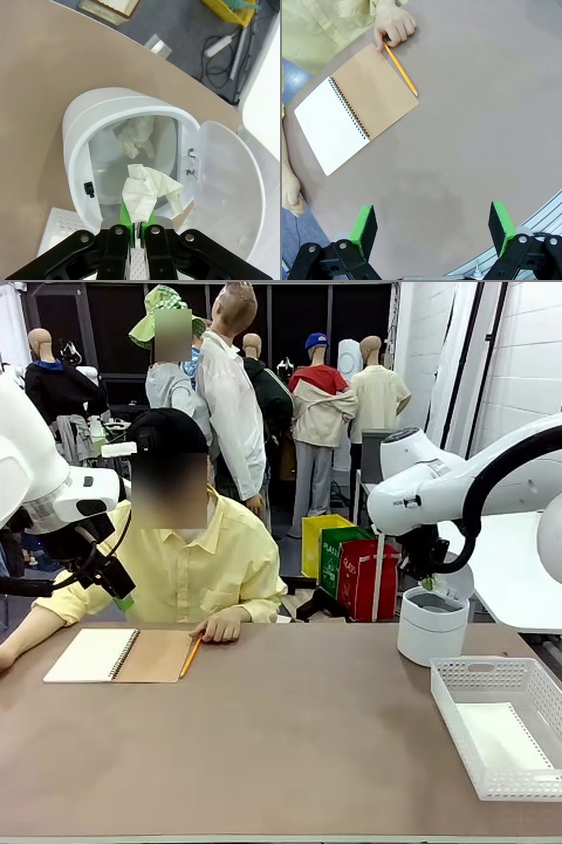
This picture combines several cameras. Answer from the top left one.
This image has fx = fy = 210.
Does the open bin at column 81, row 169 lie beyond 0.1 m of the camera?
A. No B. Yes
B
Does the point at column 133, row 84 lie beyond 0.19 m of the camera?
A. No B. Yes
B
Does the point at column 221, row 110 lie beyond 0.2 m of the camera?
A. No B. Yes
B
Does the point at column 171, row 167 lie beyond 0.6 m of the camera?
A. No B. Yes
A
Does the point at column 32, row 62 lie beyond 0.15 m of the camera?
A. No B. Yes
B
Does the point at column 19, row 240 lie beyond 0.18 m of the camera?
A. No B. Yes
B
